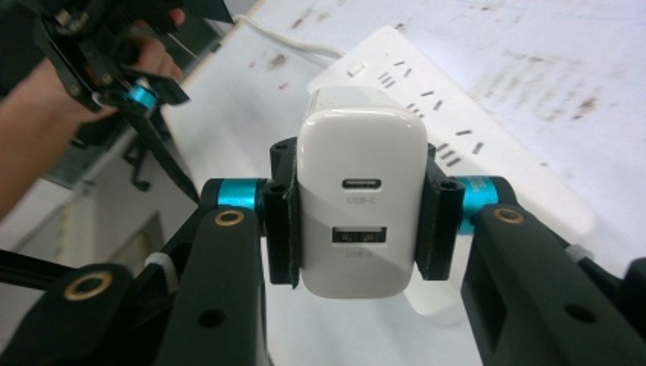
Judging by depth only, is the point at [613, 26] nearer to the viewer than the white USB charger @ [361, 200]? (yes/no)
No.
farther from camera: the point at [96, 170] or the point at [281, 125]?
Probably the point at [96, 170].
Is the distance from the camera to the point at [287, 188] smaller than the distance from the camera to the point at [168, 84]? (yes/no)
Yes.
Check whether the distance from the camera to the point at [372, 48] is below 40 cm. (yes/no)
Yes.
Tell me the distance from the viewpoint to the point at [244, 183].
Depth: 9.2 cm.
